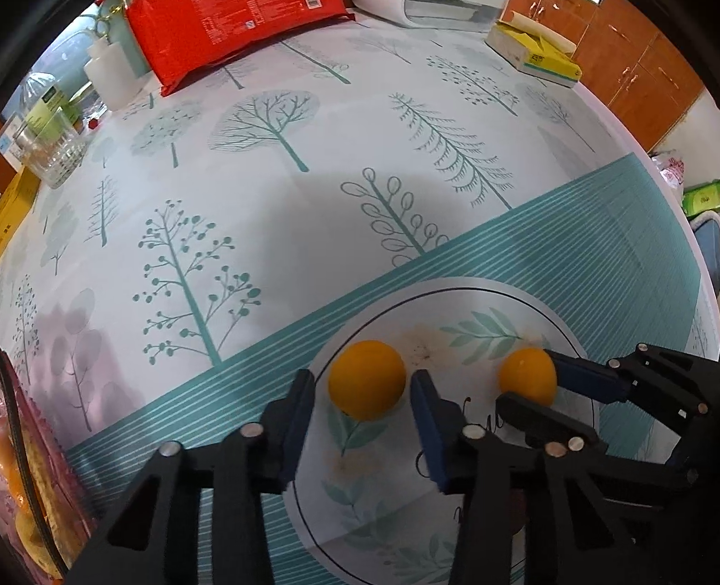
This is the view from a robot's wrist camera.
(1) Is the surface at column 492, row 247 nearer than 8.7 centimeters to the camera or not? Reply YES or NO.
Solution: NO
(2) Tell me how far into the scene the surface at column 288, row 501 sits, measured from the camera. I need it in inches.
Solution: roughly 4.4 inches
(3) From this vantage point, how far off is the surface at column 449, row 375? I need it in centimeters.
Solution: roughly 13.5 centimeters
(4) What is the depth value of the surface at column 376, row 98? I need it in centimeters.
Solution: roughly 20.3 centimeters
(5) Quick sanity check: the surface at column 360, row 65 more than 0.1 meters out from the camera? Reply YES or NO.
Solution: YES
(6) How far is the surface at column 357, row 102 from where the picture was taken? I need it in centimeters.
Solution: roughly 20.0 centimeters
